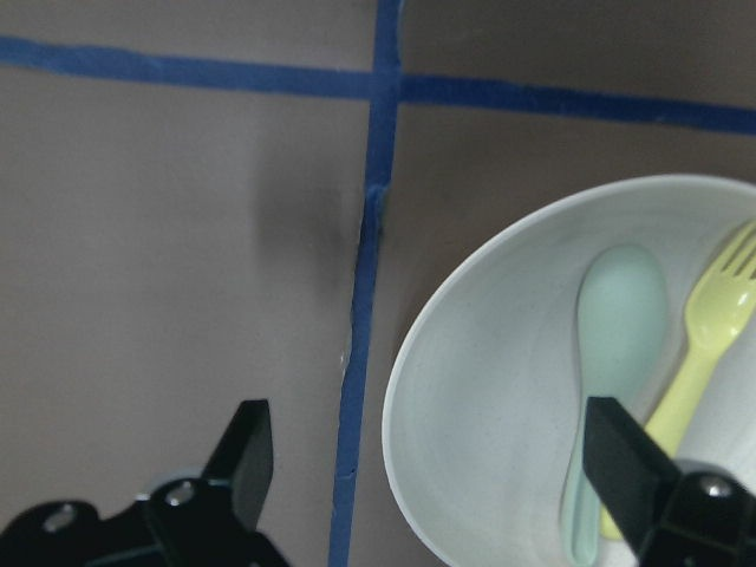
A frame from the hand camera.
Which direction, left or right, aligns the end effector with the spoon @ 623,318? Right
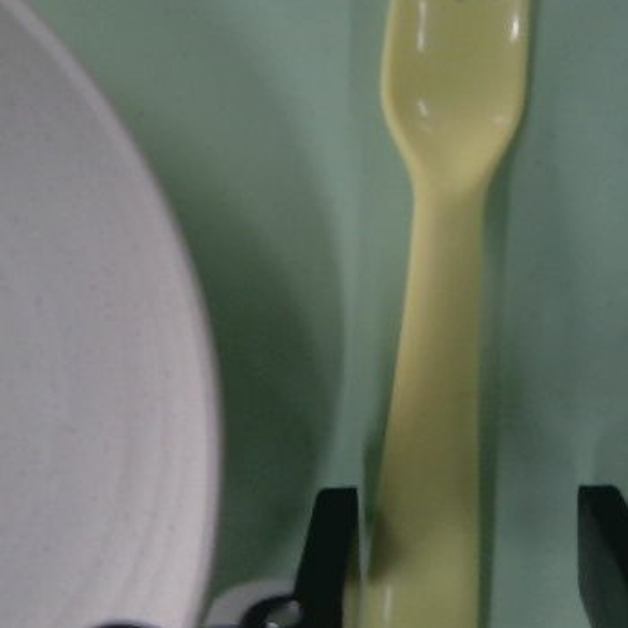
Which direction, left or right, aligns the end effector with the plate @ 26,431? Left
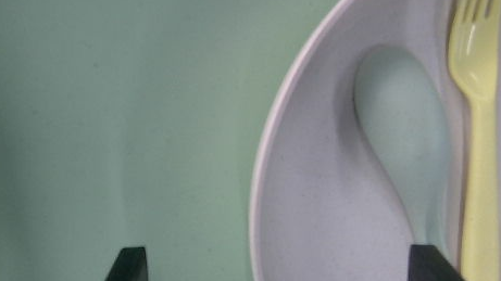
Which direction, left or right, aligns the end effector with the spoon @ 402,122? Right
